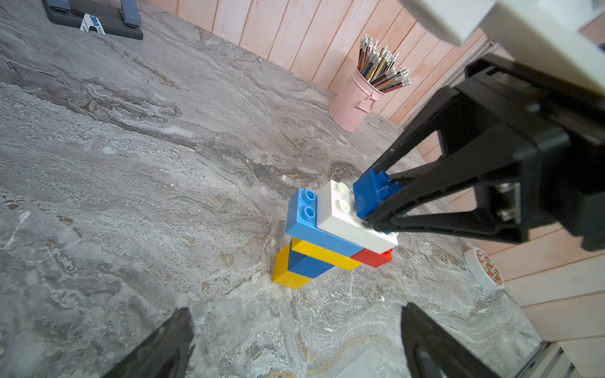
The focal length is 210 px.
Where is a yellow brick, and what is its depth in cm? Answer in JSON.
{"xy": [303, 247], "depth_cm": 16.0}
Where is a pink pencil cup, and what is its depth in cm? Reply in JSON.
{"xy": [356, 100], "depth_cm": 49.3}
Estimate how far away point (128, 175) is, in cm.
21.9
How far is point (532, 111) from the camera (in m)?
0.09
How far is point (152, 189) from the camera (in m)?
0.22
